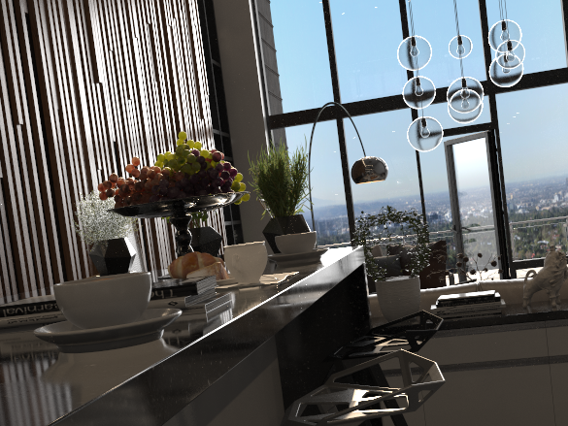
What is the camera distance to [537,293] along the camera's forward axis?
4.30 meters

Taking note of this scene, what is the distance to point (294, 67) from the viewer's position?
10.3m

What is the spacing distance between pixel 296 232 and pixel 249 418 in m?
0.55

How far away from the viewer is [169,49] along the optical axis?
7.52m

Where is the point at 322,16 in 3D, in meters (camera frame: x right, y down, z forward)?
(0.44, -2.27, 10.24)

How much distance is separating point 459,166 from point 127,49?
17.1 feet

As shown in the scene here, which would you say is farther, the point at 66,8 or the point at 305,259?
the point at 66,8

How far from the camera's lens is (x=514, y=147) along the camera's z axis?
9.88 meters

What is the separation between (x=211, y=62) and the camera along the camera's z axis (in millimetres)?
9713

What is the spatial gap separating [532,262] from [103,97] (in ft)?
18.9

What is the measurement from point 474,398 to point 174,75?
4.53 metres

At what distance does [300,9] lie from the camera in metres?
10.3

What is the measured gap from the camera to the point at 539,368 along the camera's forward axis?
390 centimetres

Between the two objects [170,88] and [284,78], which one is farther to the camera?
[284,78]

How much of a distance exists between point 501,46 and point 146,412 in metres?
5.59

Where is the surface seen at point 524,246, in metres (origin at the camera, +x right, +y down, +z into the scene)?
(2.73, 0.40, 9.87)

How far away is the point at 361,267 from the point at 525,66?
7.90 meters

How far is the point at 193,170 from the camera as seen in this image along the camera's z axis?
2.14m

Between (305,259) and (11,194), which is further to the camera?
(11,194)

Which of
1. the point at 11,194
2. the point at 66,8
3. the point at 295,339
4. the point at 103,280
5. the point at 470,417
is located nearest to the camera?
the point at 103,280

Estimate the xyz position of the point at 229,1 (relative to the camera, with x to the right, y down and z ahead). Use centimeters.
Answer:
(-65, -245, 1017)

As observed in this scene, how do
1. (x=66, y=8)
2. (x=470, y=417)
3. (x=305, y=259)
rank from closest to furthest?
(x=305, y=259), (x=470, y=417), (x=66, y=8)

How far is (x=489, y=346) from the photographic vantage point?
394 centimetres
